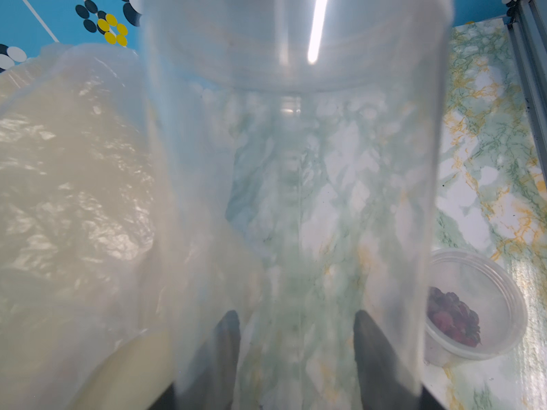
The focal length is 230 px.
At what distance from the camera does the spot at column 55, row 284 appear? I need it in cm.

8.8 cm

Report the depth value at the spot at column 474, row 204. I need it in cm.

25.6 cm

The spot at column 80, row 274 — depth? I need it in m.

0.091 m

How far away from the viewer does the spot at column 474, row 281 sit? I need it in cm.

13.5 cm

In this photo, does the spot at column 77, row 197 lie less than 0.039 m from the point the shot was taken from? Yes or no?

no

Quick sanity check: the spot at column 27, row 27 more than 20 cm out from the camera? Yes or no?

yes

